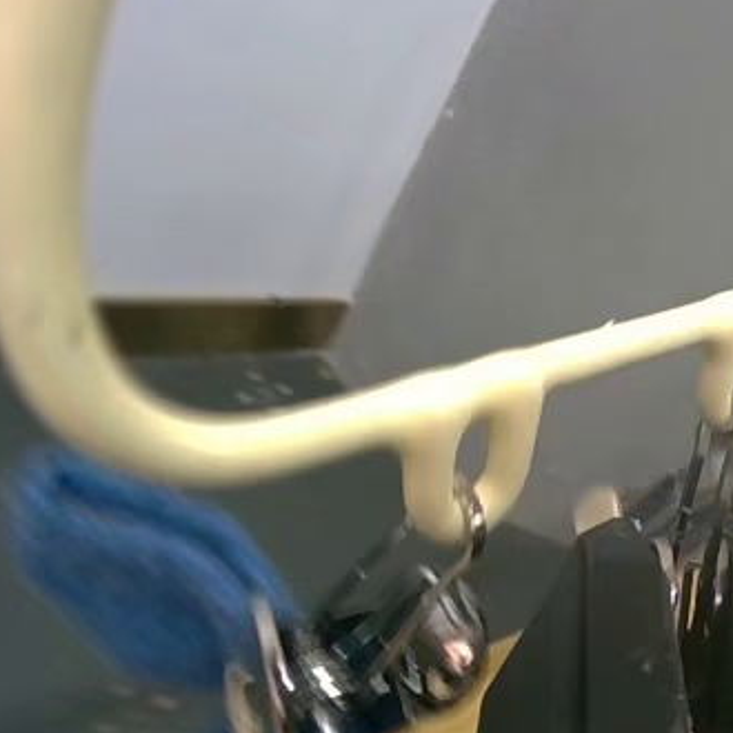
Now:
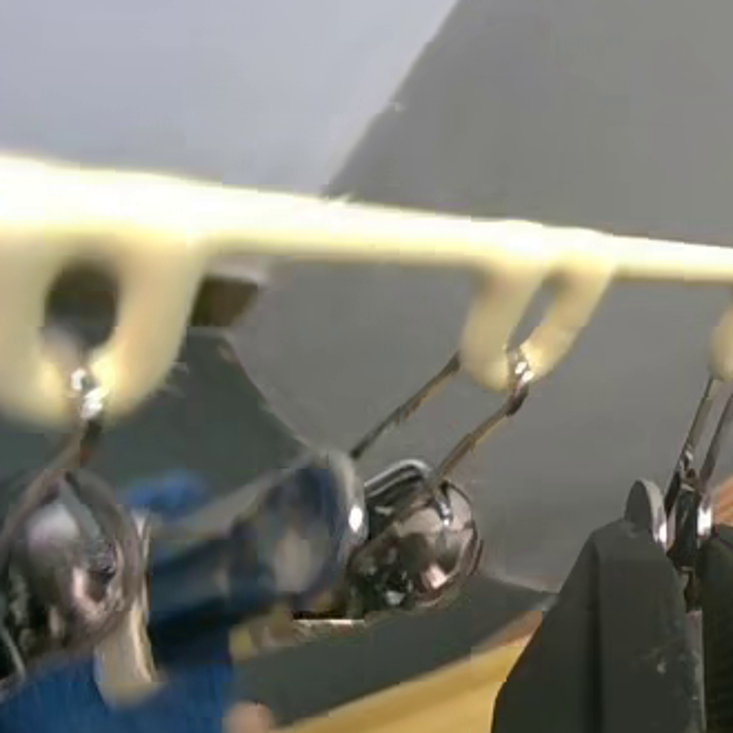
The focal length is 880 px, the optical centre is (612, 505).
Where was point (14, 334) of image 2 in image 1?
moved
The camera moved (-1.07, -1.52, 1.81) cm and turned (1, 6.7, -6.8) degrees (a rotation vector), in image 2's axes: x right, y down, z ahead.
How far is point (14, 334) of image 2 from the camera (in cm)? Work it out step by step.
Same point in image 1: it moved, so can't triangulate
Depth by eye ≈ 8.6 cm
